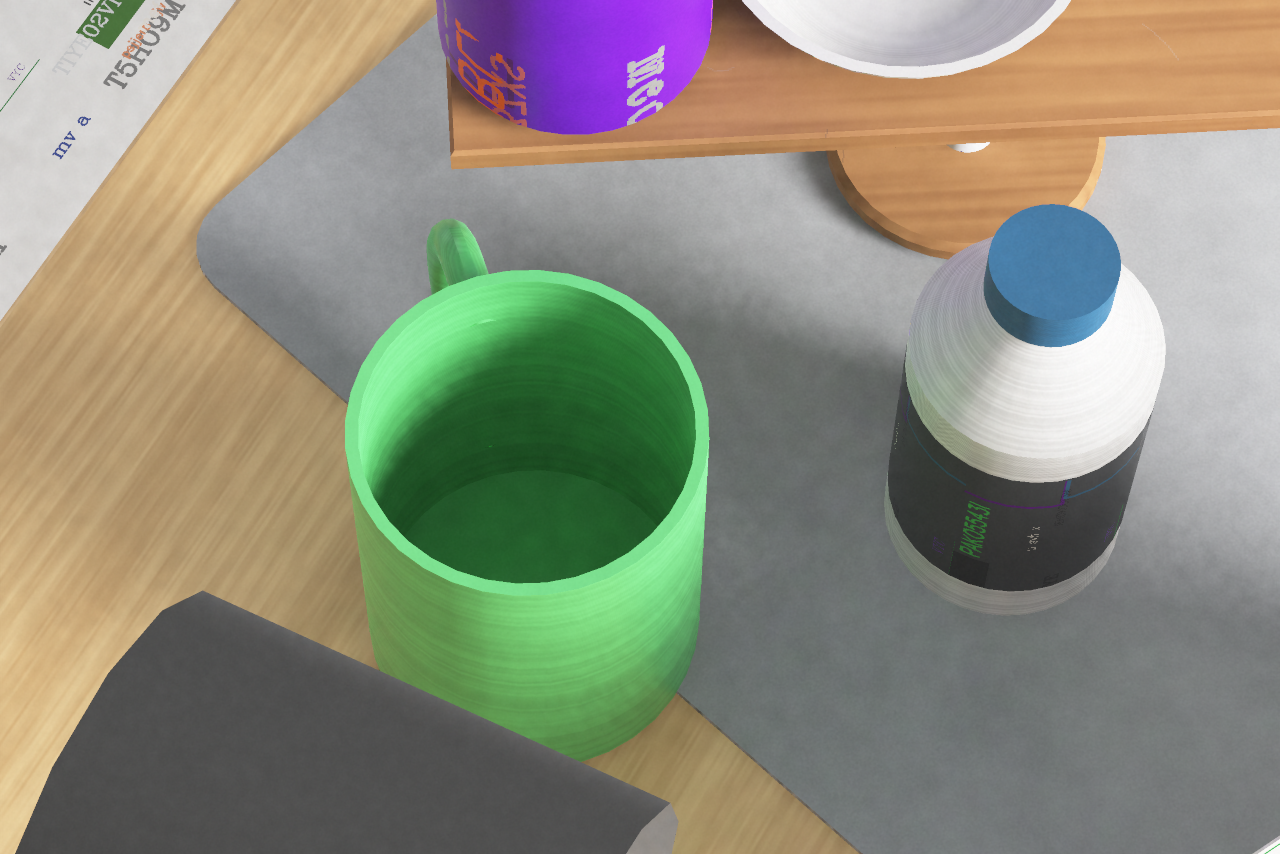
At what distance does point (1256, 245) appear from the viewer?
3.358 ft

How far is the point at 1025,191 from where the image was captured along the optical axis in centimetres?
102.1

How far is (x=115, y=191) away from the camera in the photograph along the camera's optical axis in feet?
3.379

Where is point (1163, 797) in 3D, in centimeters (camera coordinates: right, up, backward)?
(12.9, -9.1, -95.3)

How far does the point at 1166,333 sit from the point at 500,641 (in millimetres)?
223

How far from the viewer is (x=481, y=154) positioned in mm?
922

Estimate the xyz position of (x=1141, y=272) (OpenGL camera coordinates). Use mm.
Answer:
(132, 41, -1020)

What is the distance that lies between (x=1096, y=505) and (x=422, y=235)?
20.4 centimetres

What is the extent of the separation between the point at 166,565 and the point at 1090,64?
10.39 inches

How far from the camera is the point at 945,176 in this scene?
1023 millimetres

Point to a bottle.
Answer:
(1022,414)

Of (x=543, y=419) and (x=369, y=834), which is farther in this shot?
(x=543, y=419)

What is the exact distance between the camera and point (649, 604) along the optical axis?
89.4cm

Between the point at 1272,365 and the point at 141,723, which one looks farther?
the point at 1272,365

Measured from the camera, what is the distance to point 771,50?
3.068 feet

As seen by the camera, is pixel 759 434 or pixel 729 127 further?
pixel 759 434

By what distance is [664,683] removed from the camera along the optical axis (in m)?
0.948

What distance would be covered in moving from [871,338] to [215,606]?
473 mm
